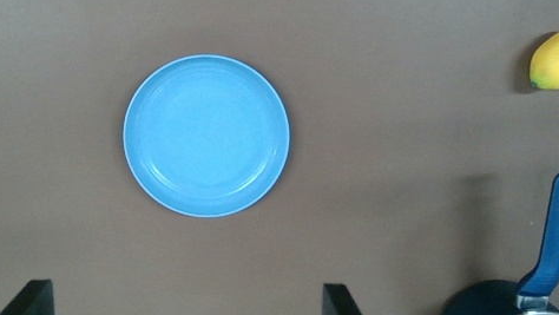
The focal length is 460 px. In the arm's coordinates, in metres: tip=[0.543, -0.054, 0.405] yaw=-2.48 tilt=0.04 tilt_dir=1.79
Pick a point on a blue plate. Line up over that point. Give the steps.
Blue plate: pixel (206, 136)
Where the gripper would land: (216, 126)
Error right in the image ≈ -0.012 m
Error up in the image ≈ -0.012 m
Image right, in the arm's axes = (cos(yaw), sin(yaw)) = (cos(-2.48), sin(-2.48)) = (-0.789, -0.614)
Image up, in the arm's axes = (-sin(yaw), cos(yaw)) = (0.614, -0.789)
Move = error right · image right + error up · image up = -0.012 · (-0.789, -0.614) + (-0.012) · (0.614, -0.789) = (0.002, 0.017) m
Goal = tip + move = (0.543, -0.054) + (0.002, 0.017) = (0.545, -0.037) m
Distance to move = √(0.002² + 0.017²) = 0.017 m
Lined up before the move (within 0.02 m)? 0.017 < 0.02, so yes
